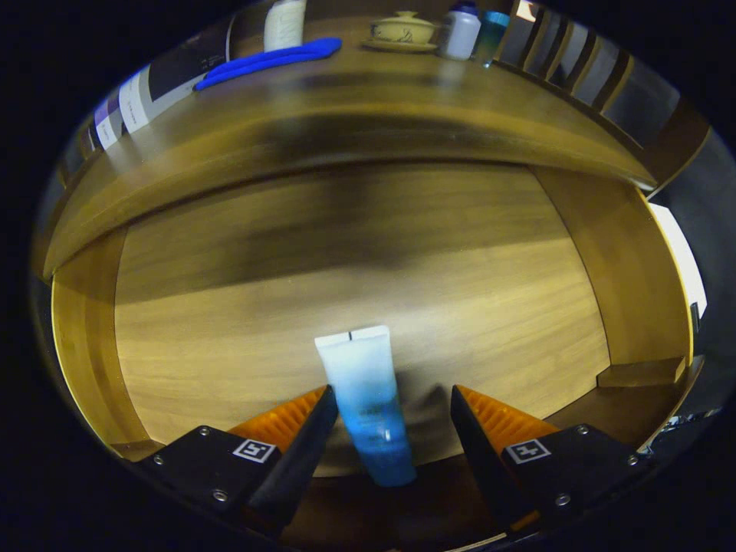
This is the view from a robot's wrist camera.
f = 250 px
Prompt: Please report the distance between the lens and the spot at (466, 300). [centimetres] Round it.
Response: It's 17 centimetres away.

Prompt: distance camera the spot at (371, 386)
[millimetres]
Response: Roughly 133 millimetres.

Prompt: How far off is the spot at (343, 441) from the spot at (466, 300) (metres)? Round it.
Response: Around 0.15 metres, point to point.

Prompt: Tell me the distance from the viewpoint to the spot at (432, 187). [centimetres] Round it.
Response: 21 centimetres.

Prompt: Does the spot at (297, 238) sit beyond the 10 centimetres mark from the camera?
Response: yes

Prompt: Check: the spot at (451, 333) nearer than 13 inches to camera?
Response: yes

